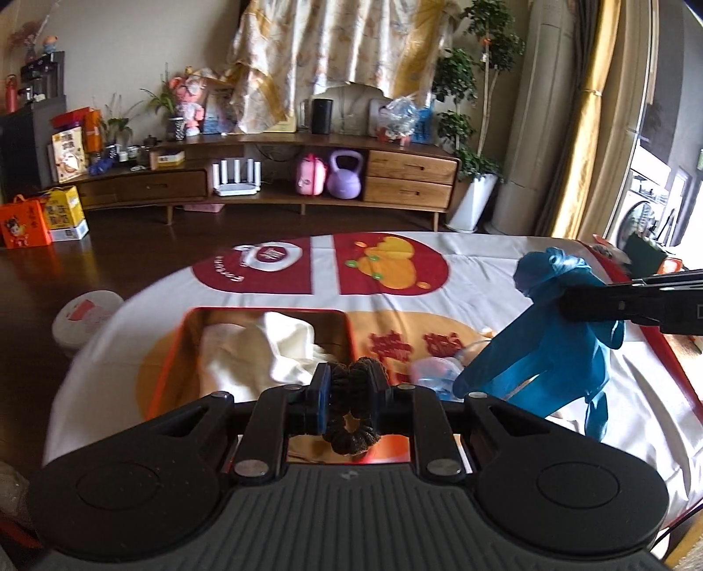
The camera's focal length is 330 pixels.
Question: Point to the wooden sideboard.
Answer: (x=273, y=176)

Question: Find a red box and give the pixel.
Answer: (x=176, y=352)

Question: How far back from the lens is the spot at (x=244, y=102)? (in cm) Roughly is fine.
Answer: 150 cm

Question: What's the distance from my viewpoint to the spot at (x=402, y=272)? (in cm) Roughly is fine.
Answer: 56 cm

